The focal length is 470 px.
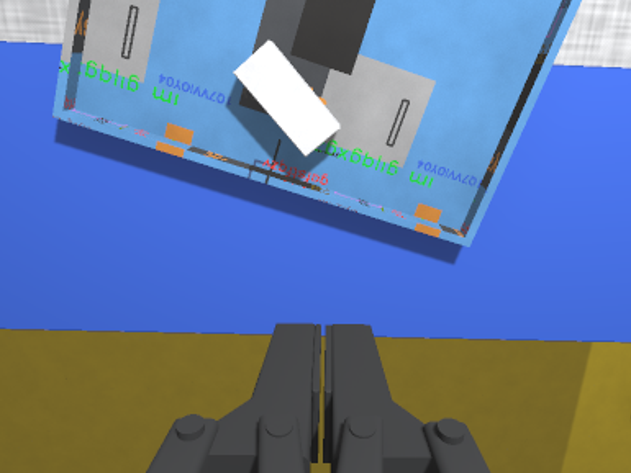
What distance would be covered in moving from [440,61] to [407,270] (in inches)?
6.20

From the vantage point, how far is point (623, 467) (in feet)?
5.010

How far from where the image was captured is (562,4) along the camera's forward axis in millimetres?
291

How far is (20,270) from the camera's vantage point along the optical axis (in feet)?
1.240

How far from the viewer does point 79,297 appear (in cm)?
38.5

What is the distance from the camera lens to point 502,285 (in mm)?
373

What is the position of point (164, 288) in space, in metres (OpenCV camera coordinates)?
(-0.119, 0.041, 0.381)

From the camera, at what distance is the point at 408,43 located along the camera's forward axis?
0.306 meters

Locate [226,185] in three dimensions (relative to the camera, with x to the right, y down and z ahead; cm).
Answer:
(-6.5, -3.8, 34.9)

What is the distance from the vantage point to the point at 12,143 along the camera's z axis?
0.341m

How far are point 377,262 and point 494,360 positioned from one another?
118.1cm

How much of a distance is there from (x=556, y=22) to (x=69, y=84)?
0.320 m

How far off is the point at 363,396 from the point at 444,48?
0.905 feet

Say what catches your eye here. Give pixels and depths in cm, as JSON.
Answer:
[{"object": "tray", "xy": [354, 18], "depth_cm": 30.1}, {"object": "block", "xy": [287, 99], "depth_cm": 30.0}]

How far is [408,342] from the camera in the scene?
1.376m
